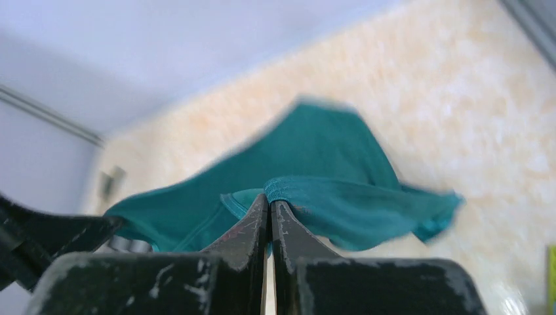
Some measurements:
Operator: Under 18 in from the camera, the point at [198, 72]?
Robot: No
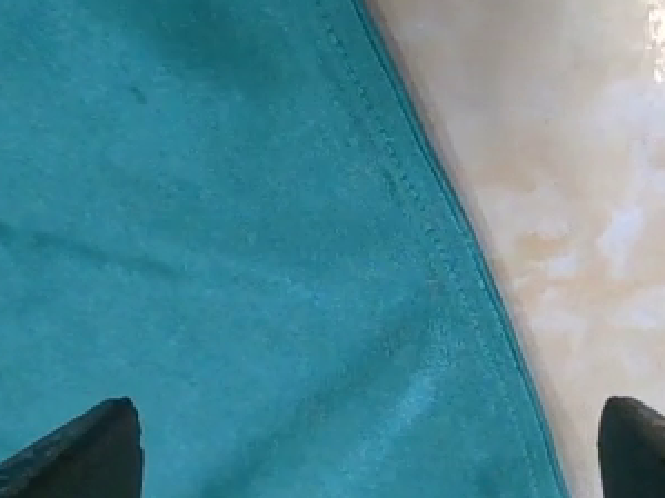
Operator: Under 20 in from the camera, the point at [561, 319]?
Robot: Yes
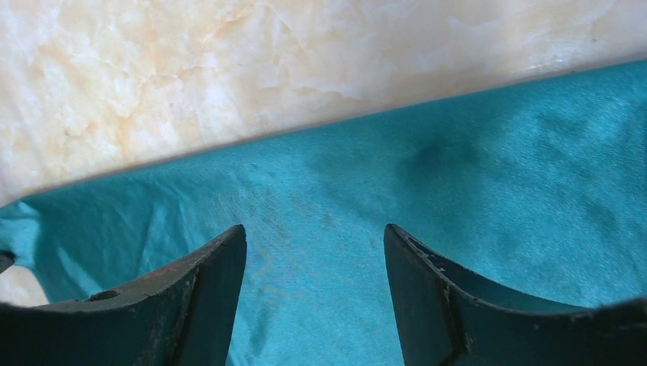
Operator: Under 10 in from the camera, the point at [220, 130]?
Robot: Yes
